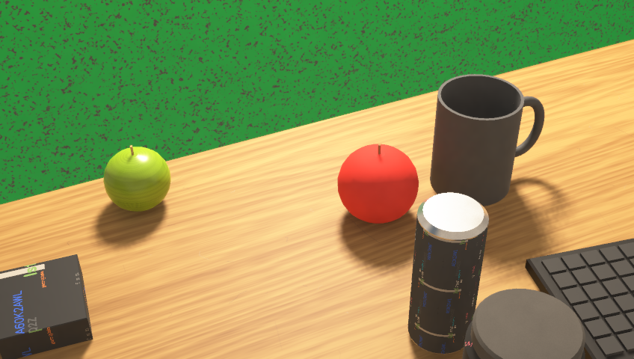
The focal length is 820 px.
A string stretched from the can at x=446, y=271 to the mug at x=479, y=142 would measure 20cm.
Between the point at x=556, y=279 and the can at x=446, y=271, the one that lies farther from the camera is the point at x=556, y=279.
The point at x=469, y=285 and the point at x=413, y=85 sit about 85cm from each other.
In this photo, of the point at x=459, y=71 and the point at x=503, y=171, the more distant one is the point at x=459, y=71.
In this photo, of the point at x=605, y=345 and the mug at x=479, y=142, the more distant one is the mug at x=479, y=142.
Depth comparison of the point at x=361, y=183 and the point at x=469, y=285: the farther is the point at x=361, y=183.
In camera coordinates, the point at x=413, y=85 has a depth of 144cm.
